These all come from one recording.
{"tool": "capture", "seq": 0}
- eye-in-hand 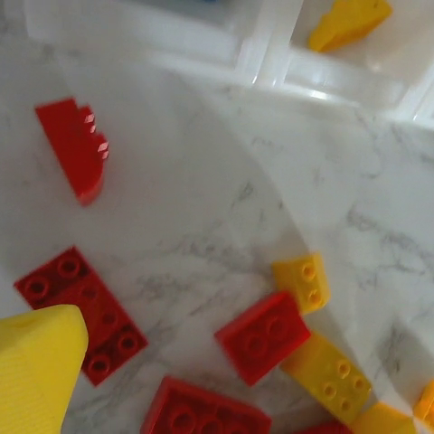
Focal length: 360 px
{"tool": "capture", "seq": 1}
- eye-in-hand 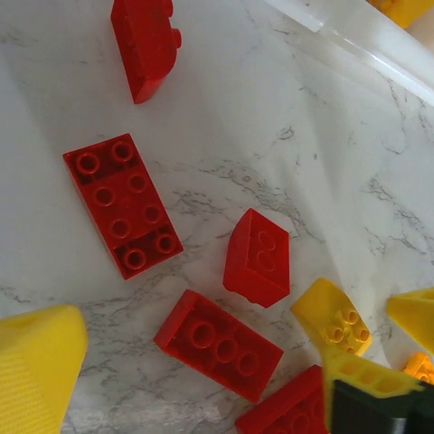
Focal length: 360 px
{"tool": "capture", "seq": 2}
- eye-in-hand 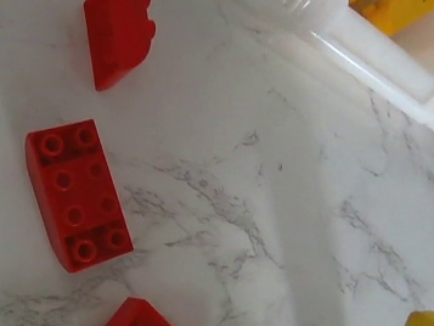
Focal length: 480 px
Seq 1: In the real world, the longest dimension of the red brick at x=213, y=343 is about 6.6 cm.
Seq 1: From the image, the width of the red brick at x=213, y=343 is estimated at 3.2 cm.
